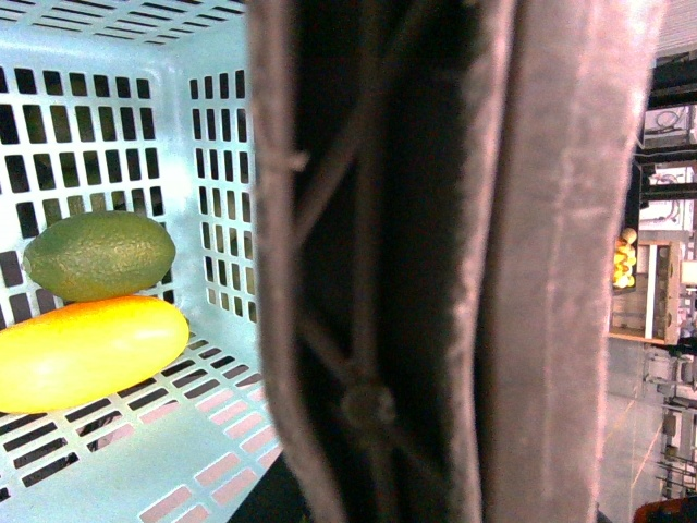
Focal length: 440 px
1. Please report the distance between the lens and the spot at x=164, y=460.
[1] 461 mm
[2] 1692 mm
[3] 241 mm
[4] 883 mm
3
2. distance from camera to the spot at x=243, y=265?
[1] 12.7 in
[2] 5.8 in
1
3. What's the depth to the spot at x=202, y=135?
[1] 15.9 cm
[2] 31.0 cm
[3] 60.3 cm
2
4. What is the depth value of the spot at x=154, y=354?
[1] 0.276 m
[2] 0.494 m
1
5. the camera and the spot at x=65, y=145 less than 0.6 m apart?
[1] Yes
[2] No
1
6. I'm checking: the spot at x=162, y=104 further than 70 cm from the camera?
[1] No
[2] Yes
1
